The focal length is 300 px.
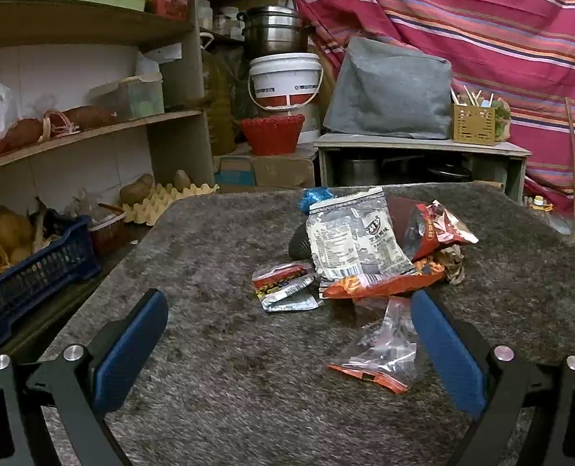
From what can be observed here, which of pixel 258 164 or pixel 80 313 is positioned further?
pixel 258 164

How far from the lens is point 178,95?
0.88m

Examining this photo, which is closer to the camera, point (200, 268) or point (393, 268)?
point (393, 268)

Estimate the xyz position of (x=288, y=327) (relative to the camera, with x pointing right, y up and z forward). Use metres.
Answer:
(0.001, -0.094, 0.287)

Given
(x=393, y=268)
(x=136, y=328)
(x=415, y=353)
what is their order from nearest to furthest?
(x=136, y=328), (x=415, y=353), (x=393, y=268)

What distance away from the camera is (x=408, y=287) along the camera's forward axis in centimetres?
26.3

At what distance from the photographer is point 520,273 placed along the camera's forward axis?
0.29 meters

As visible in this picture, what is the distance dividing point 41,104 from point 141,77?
0.30 m

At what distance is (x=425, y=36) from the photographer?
0.99 m

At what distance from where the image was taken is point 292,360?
0.24m

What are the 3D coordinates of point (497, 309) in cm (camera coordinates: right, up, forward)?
(22.1, -8.7, 25.1)

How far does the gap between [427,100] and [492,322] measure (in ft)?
2.88

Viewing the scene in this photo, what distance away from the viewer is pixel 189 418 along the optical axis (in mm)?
191

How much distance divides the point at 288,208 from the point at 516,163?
0.85m

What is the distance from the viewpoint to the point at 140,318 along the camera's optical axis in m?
0.09

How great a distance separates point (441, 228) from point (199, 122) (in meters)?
0.83

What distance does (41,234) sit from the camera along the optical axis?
48.4cm

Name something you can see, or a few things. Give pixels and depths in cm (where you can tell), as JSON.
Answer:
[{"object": "clear plastic bag", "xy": [383, 349]}, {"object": "white bucket", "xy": [284, 80], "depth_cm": 105.0}, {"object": "grey carpeted table", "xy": [239, 383], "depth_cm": 22.5}, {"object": "red packet", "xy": [436, 227]}, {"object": "small foil sachet", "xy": [287, 289], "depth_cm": 30.9}, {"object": "silver packet", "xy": [352, 236], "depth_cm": 31.2}]
